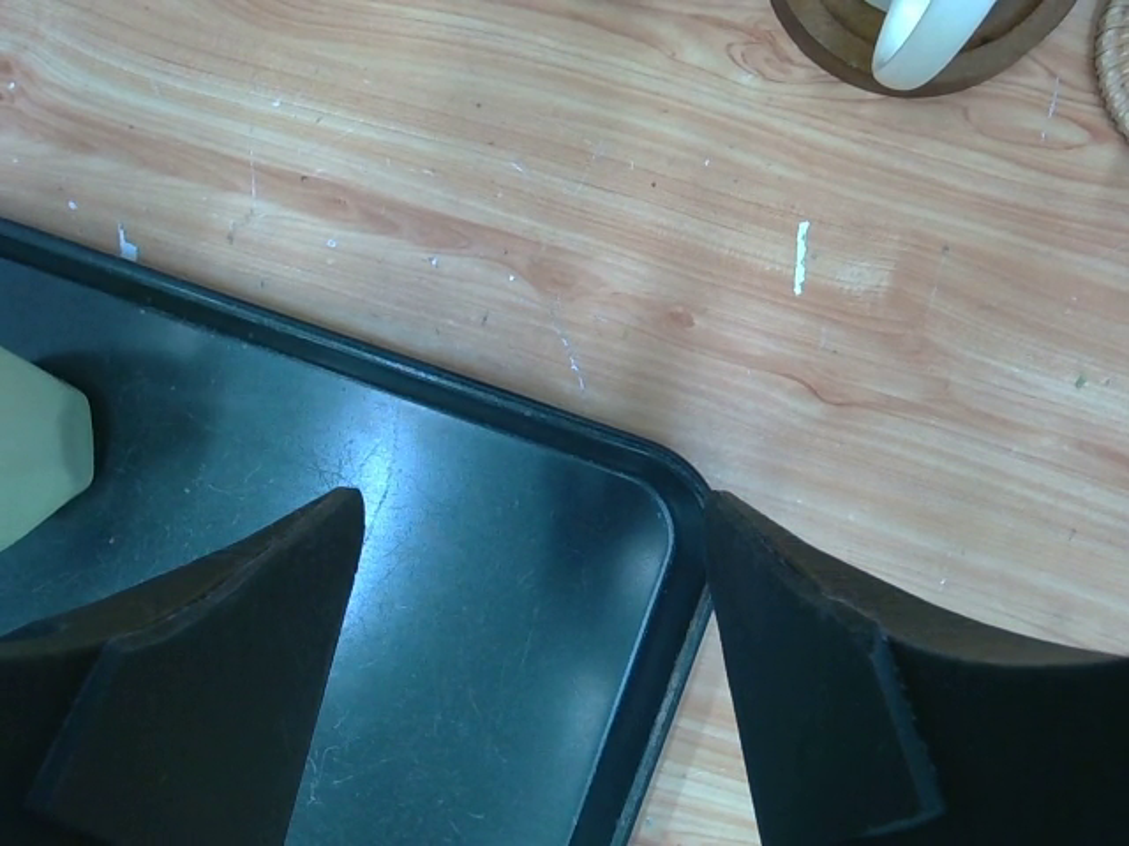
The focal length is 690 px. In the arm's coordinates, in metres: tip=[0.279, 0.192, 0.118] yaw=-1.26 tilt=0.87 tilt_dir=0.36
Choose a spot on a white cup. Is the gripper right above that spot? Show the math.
White cup: pixel (923, 36)
Going straight down, the gripper lands at: (557, 473)
Error right in the image ≈ 0.101 m
Error up in the image ≈ 0.120 m
Image right, in the arm's axes = (cos(yaw), sin(yaw)) = (cos(-1.26), sin(-1.26)) = (0.306, -0.952)
Image up, in the arm's axes = (-sin(yaw), cos(yaw)) = (0.952, 0.306)
Move = error right × image right + error up × image up = 0.101 × (0.306, -0.952) + 0.120 × (0.952, 0.306) = (0.145, -0.059) m
Target = tip + move = (0.279, 0.192) + (0.145, -0.059) = (0.424, 0.133) m
Distance to move = √(0.145² + (-0.059)²) = 0.157 m
Lined up (within 0.02 m)? 0.157 ≥ 0.02, so no
